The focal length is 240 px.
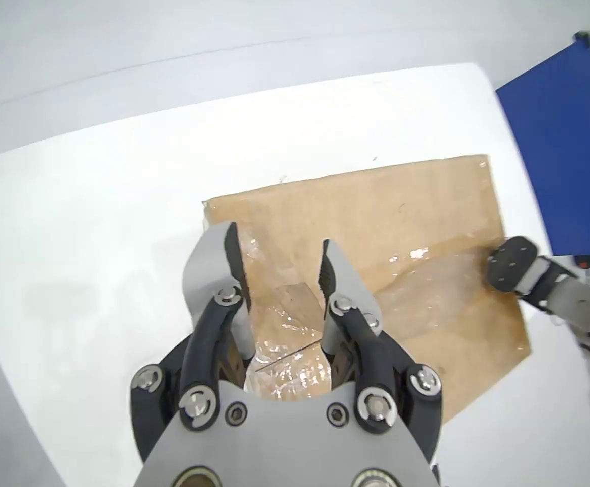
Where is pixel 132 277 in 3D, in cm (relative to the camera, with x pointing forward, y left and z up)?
(27.2, 19.2, -4.0)

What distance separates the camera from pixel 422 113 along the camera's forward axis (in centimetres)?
47.3

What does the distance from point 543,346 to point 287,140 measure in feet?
2.53

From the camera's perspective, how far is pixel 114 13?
0.31m

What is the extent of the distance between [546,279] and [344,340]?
11.22 inches

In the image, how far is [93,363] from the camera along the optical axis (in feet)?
0.81

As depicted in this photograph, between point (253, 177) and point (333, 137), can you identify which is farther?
point (333, 137)

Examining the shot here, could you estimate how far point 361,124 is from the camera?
41.7 cm

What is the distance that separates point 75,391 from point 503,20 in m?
1.58

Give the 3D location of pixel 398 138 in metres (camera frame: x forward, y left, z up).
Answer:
(0.443, -0.190, 0.192)

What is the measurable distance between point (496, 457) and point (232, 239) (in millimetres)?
719

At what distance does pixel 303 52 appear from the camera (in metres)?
0.44

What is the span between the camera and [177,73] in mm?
334

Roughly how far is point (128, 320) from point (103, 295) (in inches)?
1.55

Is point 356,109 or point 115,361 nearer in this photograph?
point 115,361

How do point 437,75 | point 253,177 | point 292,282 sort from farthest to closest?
point 437,75, point 253,177, point 292,282

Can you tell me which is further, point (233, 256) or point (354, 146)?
point (354, 146)

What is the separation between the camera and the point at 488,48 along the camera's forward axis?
2.440 ft

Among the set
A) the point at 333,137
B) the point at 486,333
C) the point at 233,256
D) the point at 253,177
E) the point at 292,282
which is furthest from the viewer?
the point at 333,137

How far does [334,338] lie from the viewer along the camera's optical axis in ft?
0.29

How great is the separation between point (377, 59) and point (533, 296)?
1.798 feet

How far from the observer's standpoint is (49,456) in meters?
0.22

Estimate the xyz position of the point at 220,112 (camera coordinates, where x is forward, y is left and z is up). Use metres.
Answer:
(0.332, 0.105, 0.184)
